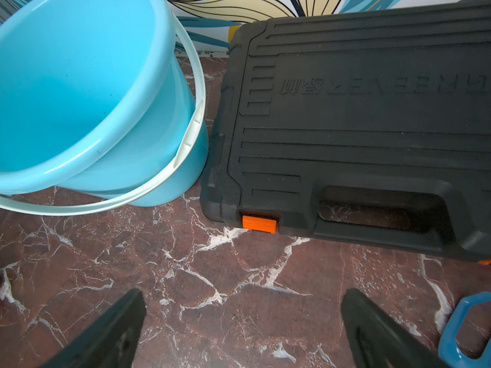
Viewing the camera frame through a mirror by mistake, on which side of the gripper would the blue fork-rake at (450, 354) seem to be, right or left? Left
Seen from the wrist camera, if a straight sideways move brings the gripper against the blue fork-rake at (450, 354), which side of the blue fork-rake at (450, 354), right or left, stays untouched? Right
